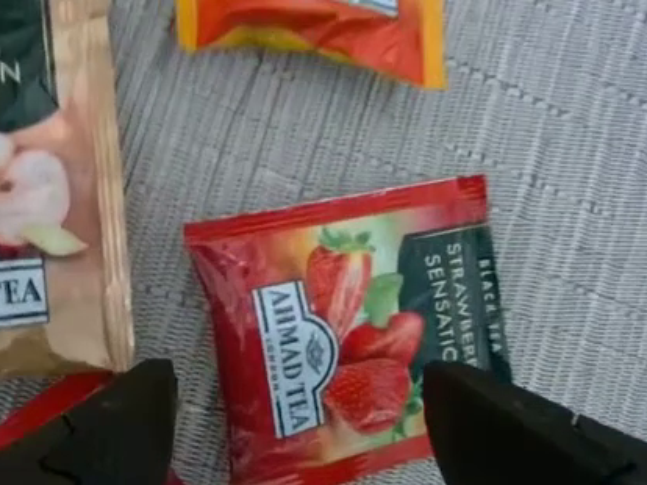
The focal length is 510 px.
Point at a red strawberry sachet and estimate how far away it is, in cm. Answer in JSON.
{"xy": [350, 335], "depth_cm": 11.5}
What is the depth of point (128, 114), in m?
0.11
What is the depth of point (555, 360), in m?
0.14
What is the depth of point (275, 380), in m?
0.11
